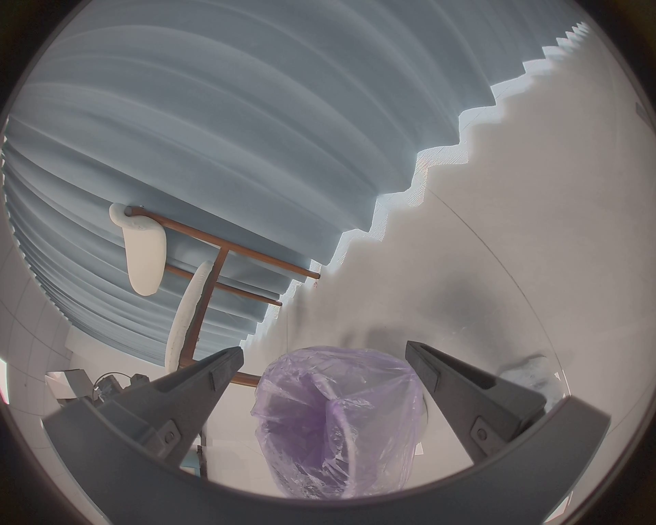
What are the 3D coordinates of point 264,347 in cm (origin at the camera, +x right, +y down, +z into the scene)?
(-34.5, 47.4, 89.8)

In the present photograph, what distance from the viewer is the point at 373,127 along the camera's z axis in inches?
14.07

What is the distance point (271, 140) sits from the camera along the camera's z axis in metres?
0.368

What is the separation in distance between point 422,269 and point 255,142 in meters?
0.487

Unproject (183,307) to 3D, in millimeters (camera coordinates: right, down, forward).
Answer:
(-335, 106, 338)

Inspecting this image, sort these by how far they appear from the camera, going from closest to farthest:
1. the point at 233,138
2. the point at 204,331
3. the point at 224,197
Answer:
the point at 233,138 < the point at 224,197 < the point at 204,331

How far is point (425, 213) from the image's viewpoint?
1.377 feet

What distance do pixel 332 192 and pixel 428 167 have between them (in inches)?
11.85

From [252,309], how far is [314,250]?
0.565m

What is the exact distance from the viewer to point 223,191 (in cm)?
44.6

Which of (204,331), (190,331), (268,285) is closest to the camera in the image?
(190,331)

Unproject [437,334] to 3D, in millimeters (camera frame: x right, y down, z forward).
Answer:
(219, 142, 300)

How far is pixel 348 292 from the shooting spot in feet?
1.836

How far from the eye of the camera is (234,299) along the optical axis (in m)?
0.861

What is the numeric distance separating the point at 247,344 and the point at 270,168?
1.159m

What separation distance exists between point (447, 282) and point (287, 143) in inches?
19.34

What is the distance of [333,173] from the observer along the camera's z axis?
0.461 m

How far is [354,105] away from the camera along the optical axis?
1.061 feet

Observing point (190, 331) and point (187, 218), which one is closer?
point (190, 331)

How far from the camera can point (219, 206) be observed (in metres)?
0.448

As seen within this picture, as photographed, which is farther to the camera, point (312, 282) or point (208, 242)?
point (312, 282)

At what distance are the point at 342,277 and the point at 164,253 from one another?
68.3cm

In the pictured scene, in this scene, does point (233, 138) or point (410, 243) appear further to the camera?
point (410, 243)
